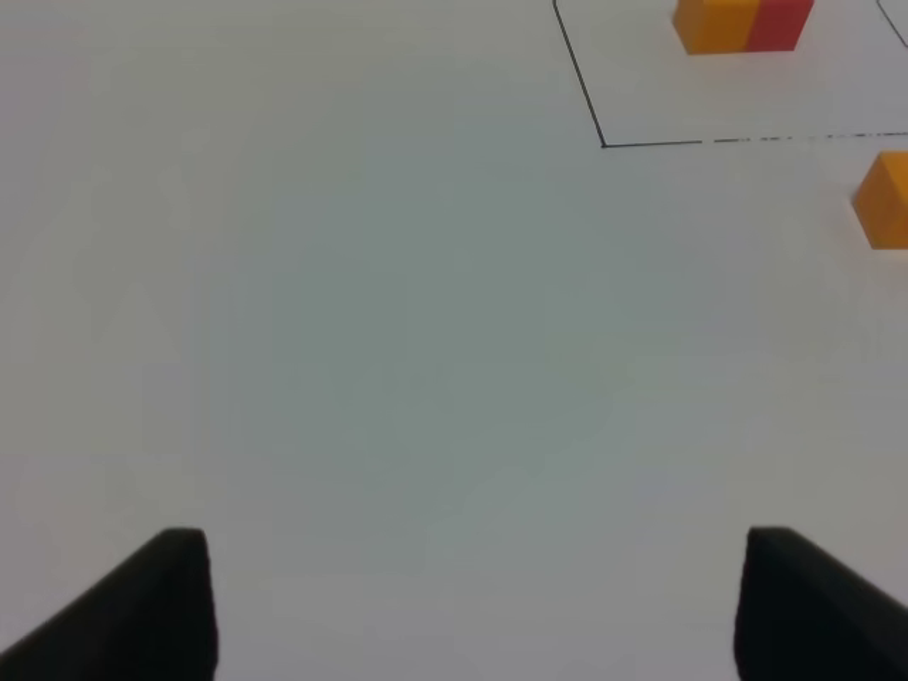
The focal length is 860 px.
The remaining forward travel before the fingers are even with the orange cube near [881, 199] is 37.0 cm.
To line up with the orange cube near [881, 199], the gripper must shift right.
